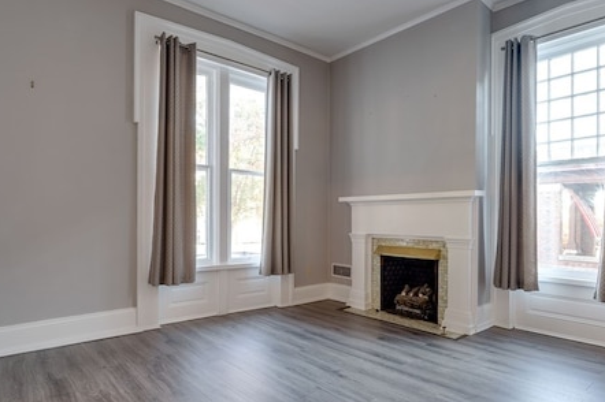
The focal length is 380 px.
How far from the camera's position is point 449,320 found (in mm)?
3468

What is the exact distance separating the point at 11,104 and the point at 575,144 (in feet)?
14.7

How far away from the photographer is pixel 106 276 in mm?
3265

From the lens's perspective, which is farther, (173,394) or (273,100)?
(273,100)

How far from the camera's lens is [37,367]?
2579 millimetres

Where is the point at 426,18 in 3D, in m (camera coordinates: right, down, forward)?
(1.27, -1.86, 3.95)

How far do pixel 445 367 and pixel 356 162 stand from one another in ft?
8.79

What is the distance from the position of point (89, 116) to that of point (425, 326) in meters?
3.46

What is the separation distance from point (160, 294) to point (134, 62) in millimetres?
2108

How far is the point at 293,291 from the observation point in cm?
454

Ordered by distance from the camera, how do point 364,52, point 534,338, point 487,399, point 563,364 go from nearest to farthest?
1. point 487,399
2. point 563,364
3. point 534,338
4. point 364,52

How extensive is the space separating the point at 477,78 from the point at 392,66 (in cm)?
105

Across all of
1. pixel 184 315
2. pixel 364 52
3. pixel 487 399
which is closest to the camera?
pixel 487 399

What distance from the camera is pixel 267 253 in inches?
167

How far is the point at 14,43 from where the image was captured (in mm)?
2938

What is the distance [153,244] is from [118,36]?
1831mm

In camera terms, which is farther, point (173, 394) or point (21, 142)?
point (21, 142)

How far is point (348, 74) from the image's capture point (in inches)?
191

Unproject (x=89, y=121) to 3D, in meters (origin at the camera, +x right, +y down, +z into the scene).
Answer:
(-1.75, -0.65, 3.23)

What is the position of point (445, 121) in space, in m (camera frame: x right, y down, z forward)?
(1.41, -0.78, 3.76)

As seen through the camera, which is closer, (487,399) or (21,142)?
(487,399)

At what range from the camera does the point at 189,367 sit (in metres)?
2.59

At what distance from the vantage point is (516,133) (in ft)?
11.3
